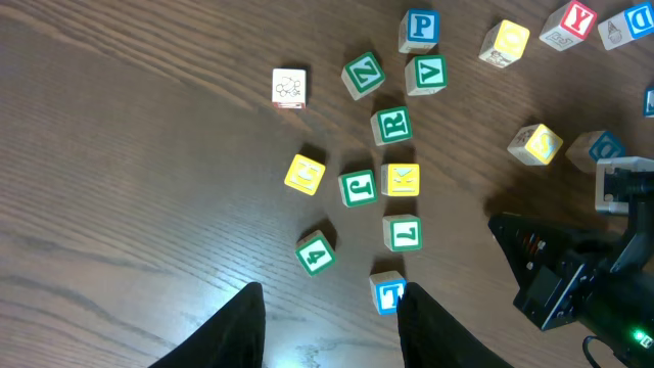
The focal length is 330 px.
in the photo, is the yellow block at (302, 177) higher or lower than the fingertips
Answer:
In the photo, the yellow block at (302, 177) appears higher than the fingertips.
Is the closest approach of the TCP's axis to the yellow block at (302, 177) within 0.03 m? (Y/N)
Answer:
N
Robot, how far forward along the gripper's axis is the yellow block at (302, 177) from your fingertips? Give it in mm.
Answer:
Close to 207 mm.
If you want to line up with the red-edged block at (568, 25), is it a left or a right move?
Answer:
Right, judging by the image.
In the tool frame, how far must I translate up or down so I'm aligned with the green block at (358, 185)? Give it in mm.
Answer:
The up/down offset of the green block at (358, 185) from the tool axis, in gripper coordinates, is 65 mm down.
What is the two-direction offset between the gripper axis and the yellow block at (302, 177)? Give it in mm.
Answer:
Go 24 mm to the left and 57 mm down.
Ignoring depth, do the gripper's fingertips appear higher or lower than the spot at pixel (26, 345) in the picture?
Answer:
In the picture, the gripper's fingertips appear higher than the spot at pixel (26, 345).
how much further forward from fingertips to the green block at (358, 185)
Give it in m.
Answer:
0.207 m in the pointing direction.
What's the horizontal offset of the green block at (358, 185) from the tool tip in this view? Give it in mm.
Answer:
27 mm to the right or so.
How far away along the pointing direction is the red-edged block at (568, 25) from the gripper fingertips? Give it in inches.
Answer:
Still 11.2 in.
